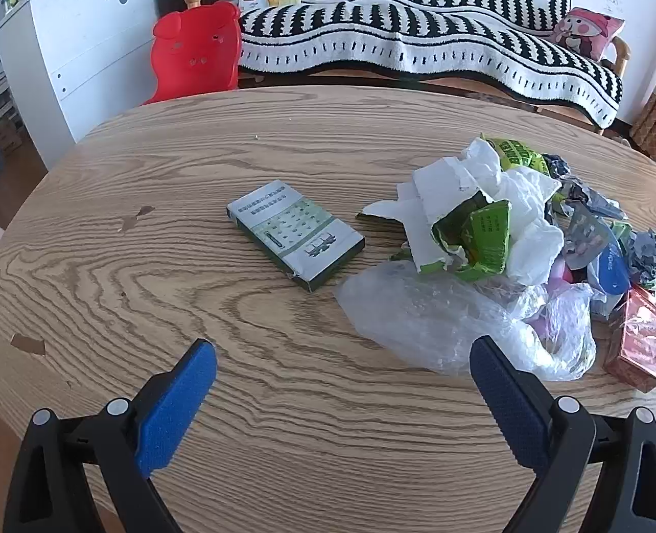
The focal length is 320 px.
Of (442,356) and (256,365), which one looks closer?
(442,356)

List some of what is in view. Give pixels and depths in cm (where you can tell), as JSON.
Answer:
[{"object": "clear plastic bag", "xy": [441, 319]}, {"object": "green-and-white carton", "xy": [294, 234], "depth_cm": 23.1}]

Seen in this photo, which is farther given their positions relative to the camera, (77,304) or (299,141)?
(299,141)

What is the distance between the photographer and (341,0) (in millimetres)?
996

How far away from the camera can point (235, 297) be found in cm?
21.6

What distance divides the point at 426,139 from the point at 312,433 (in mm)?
318

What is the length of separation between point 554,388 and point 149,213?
0.374 m

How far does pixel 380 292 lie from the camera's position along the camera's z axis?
0.624 ft

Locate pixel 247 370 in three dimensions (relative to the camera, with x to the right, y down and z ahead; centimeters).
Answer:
(-5.1, 6.5, 18.5)

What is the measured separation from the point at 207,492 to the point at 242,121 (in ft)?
1.288

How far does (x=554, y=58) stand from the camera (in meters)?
0.666

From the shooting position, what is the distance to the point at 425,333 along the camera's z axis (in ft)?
0.556

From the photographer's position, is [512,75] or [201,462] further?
[512,75]

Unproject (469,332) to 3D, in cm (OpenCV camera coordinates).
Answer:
(7.7, 3.7, 15.7)

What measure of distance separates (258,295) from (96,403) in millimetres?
152

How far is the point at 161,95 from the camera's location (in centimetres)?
82.8

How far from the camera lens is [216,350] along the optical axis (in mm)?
192

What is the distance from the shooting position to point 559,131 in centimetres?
36.4
